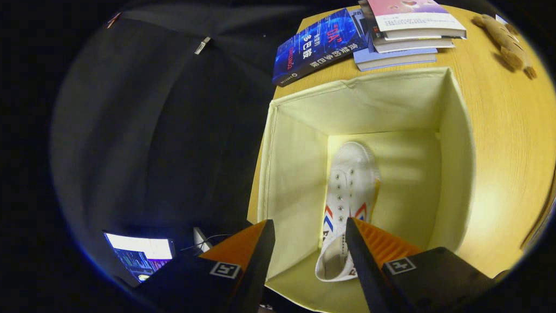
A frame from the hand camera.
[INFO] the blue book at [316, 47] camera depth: 33.4 centimeters.
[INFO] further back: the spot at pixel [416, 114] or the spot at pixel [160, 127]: The spot at pixel [160, 127].
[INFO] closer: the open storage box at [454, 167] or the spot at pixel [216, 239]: The open storage box at [454, 167].
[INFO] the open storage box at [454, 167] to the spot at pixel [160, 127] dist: 90.9 centimeters.
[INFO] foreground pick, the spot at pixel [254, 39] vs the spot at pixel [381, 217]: The spot at pixel [381, 217].
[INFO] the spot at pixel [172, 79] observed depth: 64.6 centimeters.
